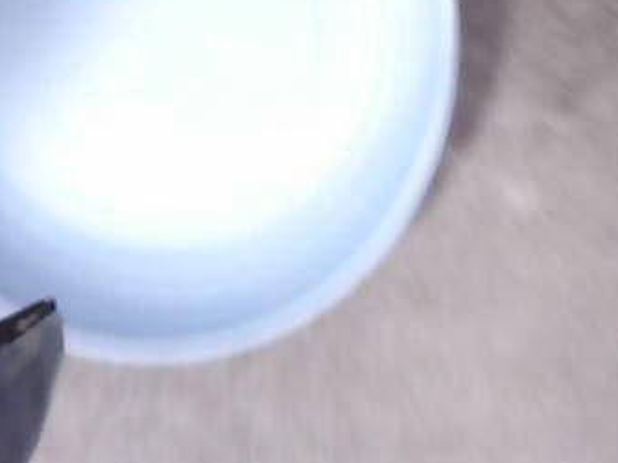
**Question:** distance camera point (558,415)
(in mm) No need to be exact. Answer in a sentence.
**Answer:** It's roughly 272 millimetres from the lens.

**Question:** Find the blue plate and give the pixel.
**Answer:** (130,19)

